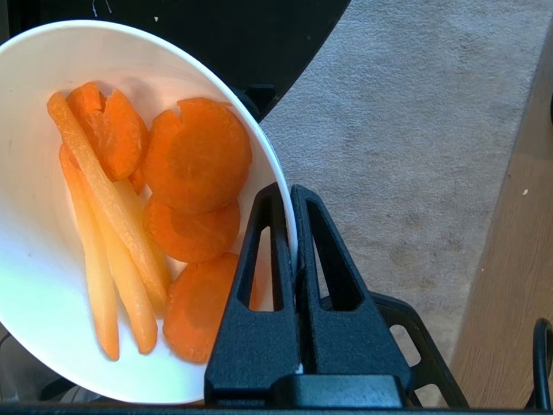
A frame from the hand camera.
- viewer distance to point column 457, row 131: 29in
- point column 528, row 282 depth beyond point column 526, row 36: 6in
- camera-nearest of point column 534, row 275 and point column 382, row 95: point column 382, row 95
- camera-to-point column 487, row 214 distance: 31in
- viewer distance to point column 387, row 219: 30in
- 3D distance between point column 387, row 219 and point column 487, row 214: 8in
